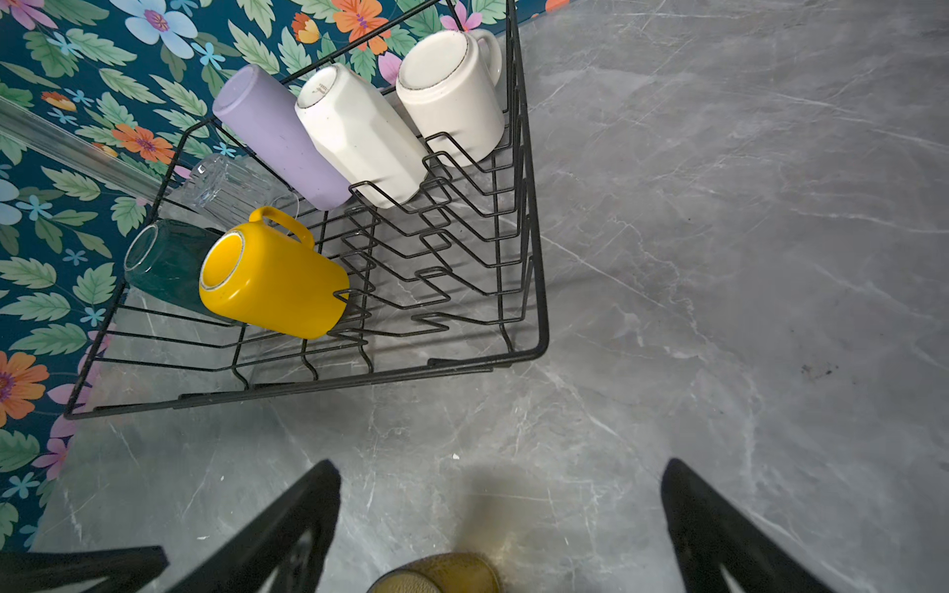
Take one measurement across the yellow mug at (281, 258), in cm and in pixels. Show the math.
Actual size ≈ 11.6 cm
Edge pixels: (261, 327), (294, 219)
Size in the image = √((294 - 261)² + (327 - 219)²) = 113 px
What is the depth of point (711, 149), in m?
0.283
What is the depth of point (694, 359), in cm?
23.5
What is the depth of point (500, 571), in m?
0.237
